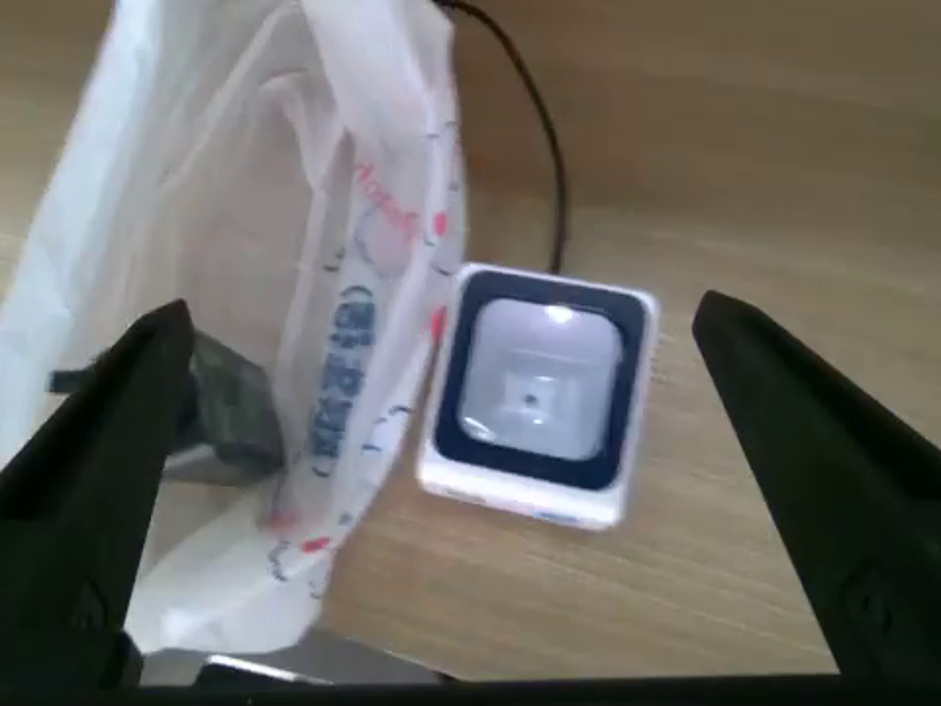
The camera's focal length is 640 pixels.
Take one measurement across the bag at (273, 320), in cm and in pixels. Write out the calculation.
Actual span: about 18.1 cm
Edges: (32, 229), (423, 377)
Span in pixels = sqrt((423 - 32)^2 + (377 - 229)^2) = 418 px
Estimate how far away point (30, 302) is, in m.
0.256
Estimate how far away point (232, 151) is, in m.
0.395
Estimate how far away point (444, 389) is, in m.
0.298
